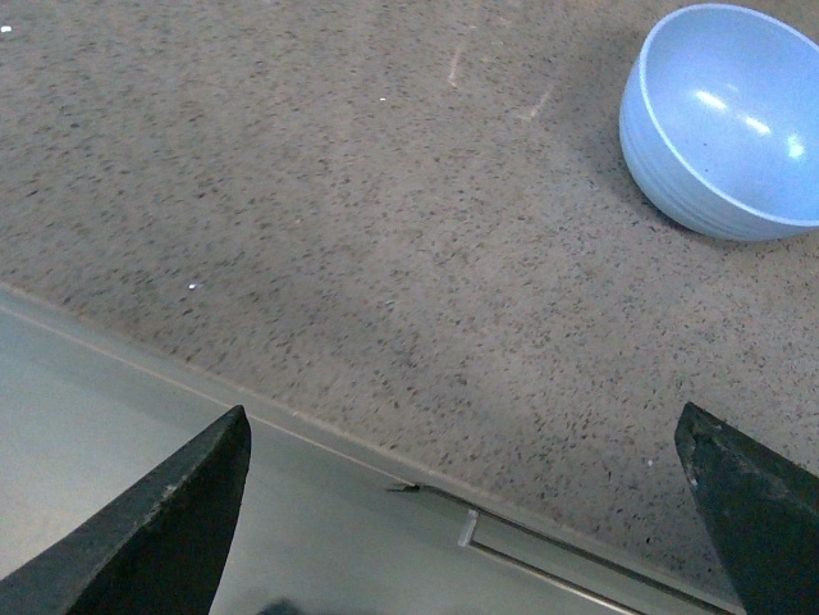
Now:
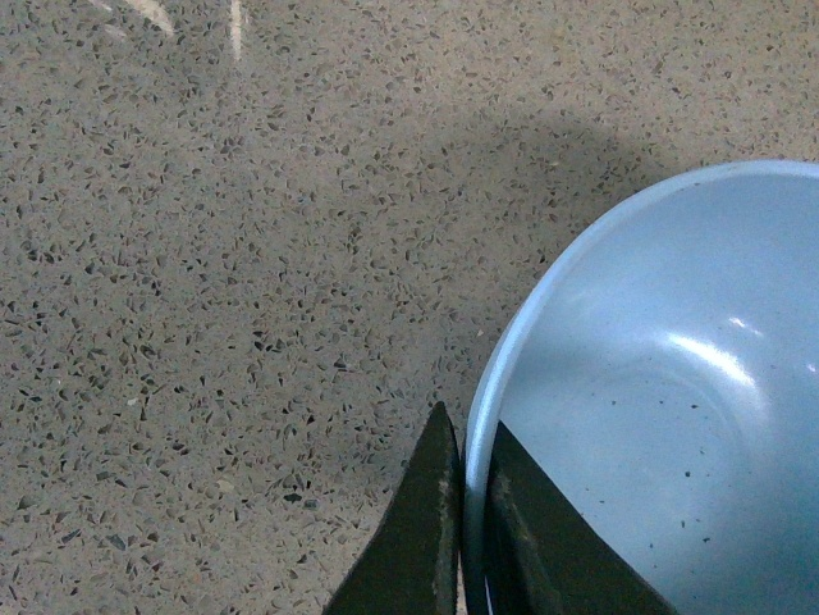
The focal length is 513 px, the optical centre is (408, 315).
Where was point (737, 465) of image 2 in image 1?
out of view
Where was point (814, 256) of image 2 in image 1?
out of view
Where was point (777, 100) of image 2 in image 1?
out of view
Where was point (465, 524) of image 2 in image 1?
on the gripper
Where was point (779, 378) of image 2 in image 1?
out of view
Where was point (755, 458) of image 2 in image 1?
out of view
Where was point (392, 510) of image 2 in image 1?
on the gripper
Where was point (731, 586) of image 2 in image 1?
out of view
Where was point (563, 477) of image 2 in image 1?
out of view
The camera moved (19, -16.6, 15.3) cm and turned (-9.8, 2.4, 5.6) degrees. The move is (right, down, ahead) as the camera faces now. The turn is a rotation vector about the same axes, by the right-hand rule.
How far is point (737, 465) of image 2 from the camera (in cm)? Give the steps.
In image 1: out of view, so can't triangulate
Depth ≈ 13.6 cm
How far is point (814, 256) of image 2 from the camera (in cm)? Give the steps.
In image 1: out of view, so can't triangulate
Depth ≈ 11.6 cm
